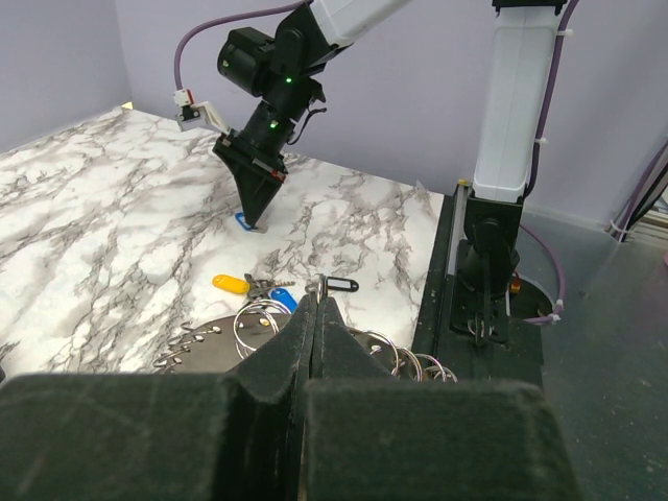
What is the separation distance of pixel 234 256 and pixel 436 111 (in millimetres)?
455

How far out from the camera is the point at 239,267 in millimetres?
532

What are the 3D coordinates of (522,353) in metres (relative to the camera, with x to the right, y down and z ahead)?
(0.222, 0.117, 0.485)

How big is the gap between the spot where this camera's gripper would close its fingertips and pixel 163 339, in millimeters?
339

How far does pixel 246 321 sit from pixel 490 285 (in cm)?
29.9

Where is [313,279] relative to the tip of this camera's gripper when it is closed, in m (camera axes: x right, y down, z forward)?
(-0.024, 0.012, 0.388)

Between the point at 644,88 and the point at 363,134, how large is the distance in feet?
1.504

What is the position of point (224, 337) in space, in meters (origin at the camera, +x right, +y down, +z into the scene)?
(-0.121, 0.089, 0.441)

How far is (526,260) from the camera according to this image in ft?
2.097

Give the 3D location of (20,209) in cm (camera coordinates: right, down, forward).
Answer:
(-43.8, -6.4, 56.0)

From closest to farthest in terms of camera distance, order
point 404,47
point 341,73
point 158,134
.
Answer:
point 404,47 < point 341,73 < point 158,134

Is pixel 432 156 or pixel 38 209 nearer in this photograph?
pixel 38 209

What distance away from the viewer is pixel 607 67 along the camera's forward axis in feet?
2.040

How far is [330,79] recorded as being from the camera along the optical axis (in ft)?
2.497

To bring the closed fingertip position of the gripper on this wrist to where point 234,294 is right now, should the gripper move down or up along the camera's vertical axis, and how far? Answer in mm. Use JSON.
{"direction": "down", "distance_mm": 29}

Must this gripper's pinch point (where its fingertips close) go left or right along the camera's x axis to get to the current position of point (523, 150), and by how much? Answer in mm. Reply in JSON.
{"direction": "right", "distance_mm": 203}

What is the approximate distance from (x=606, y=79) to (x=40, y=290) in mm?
837

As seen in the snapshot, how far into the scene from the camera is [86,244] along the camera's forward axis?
1.716 feet

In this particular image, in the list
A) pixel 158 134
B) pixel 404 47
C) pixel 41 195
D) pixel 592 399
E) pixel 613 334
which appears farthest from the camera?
pixel 158 134

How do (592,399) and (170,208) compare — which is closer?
(592,399)

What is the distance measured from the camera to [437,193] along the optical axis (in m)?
0.771

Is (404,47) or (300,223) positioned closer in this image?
(300,223)

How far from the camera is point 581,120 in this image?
672mm

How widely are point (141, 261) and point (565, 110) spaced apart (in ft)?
2.271

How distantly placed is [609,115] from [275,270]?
0.591m

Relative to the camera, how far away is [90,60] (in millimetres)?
780

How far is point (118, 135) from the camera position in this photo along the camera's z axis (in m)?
0.768
